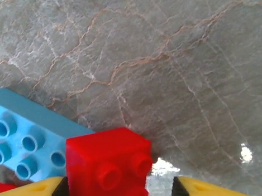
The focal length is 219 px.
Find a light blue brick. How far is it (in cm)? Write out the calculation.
Location: (17, 134)
Edges: (7, 167), (38, 104)
Size in the image = sqrt((38 - 7)^2 + (167 - 104)^2) = 70 px
Real size ≈ 3.6 cm
Distance from the camera = focal length * real size / size in the image = 219 * 3.6 / 70 = 11.3 cm
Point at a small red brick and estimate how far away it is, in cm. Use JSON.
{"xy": [106, 173], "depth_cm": 7.9}
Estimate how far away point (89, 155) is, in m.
0.081
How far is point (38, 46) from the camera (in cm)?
11.3
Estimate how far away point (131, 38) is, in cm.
9.9
